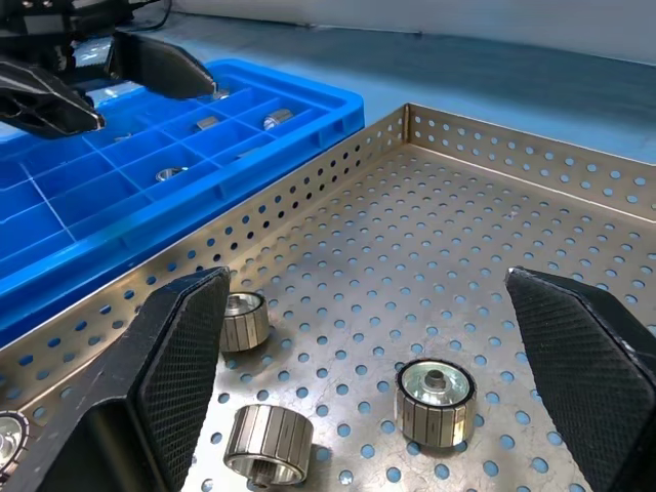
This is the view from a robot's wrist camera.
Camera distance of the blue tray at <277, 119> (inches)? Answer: about 14.9in
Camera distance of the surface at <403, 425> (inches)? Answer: about 6.9in
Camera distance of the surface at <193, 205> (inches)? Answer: about 10.3in
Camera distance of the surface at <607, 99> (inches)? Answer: about 15.6in
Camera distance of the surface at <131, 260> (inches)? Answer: about 9.6in
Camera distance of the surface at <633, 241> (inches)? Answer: about 10.0in
